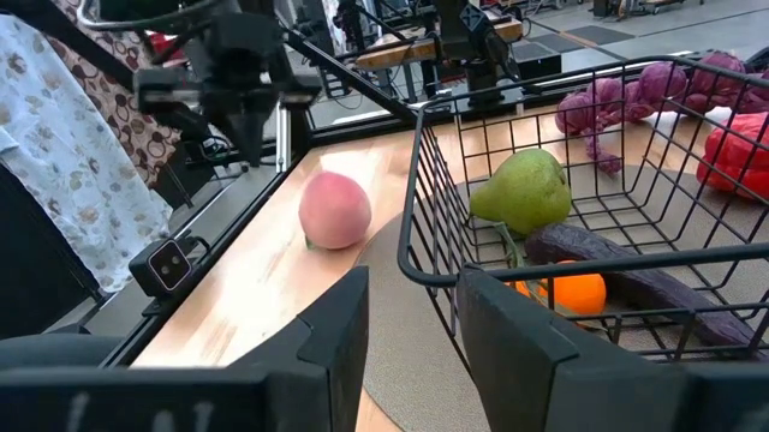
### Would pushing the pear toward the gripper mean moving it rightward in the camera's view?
no

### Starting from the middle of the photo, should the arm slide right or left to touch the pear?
right

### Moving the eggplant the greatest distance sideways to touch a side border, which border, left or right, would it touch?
left

